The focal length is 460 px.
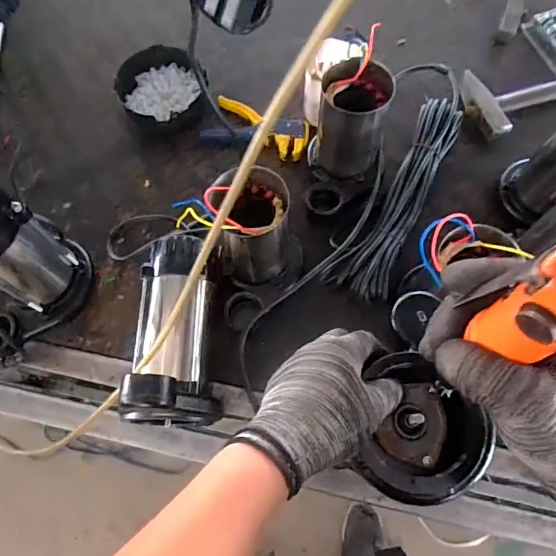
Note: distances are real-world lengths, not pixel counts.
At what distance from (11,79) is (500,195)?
0.811 m

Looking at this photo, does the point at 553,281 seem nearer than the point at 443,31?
Yes

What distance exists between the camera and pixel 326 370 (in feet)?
1.135

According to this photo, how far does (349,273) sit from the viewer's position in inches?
24.52

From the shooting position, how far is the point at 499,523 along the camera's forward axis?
551 millimetres

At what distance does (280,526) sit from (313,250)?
945 millimetres

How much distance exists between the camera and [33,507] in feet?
4.406

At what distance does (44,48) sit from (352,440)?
0.814 m

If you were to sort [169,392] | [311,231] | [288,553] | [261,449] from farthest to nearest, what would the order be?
1. [288,553]
2. [311,231]
3. [169,392]
4. [261,449]

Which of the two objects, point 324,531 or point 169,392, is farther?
point 324,531

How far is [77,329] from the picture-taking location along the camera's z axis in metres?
0.640

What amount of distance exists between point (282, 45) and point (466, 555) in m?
1.391

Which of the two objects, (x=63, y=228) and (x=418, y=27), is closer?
(x=63, y=228)

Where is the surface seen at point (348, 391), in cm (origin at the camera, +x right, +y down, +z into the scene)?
(5.1, 8.2, 33.1)

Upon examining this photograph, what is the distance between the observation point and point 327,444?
1.024 ft

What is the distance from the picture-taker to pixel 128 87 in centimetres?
75.5

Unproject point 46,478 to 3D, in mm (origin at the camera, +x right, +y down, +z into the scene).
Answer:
(-689, 596, 1359)

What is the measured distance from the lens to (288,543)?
1.242 meters

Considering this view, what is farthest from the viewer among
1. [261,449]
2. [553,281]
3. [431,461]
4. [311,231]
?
[311,231]

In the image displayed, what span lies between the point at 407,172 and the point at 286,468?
19.87 inches

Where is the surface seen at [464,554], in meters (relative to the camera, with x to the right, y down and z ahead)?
(0.526, 0.781, 1.289)

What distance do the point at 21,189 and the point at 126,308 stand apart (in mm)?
256

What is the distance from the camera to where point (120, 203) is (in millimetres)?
724
